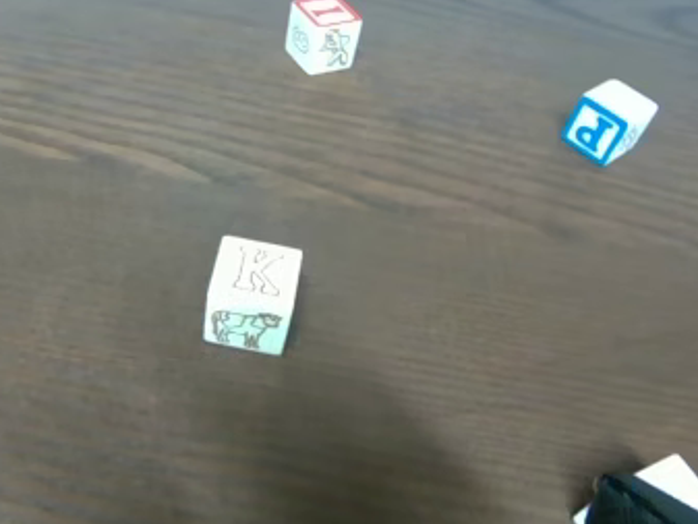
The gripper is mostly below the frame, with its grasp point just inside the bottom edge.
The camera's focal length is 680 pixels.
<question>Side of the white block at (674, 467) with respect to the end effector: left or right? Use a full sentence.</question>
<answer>With the gripper as reference, the white block at (674, 467) sits to the right.</answer>
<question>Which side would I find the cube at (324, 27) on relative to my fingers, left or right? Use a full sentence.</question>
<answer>For alignment with the cube at (324, 27), the direction of travel is right.</answer>
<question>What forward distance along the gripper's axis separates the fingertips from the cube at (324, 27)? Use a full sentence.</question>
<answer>Ignoring sideways offset, the cube at (324, 27) is ahead of the fingertips along the gripper's pointing direction by 305 millimetres.</answer>
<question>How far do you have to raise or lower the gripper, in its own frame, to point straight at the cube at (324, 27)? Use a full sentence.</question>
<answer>The up/down move of the end effector in its own frame that lines it up with the cube at (324, 27) is 30 millimetres up.</answer>
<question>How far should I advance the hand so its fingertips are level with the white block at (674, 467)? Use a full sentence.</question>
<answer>Measured along the approach axis, the fingertips are short of the white block at (674, 467) by 93 millimetres.</answer>
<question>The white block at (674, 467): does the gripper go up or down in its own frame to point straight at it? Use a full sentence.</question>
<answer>For pointing at the white block at (674, 467), the required vertical shift in the tool frame is down.</answer>
